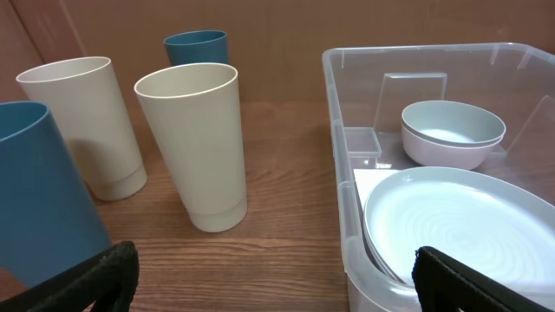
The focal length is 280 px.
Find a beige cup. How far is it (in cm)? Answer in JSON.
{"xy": [187, 111], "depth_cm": 22.1}
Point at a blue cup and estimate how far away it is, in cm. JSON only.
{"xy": [193, 47], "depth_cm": 36.8}
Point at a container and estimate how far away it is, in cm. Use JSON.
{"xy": [494, 76], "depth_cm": 40.5}
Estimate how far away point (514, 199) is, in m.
0.293
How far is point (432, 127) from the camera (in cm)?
41.1
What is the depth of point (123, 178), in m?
0.360
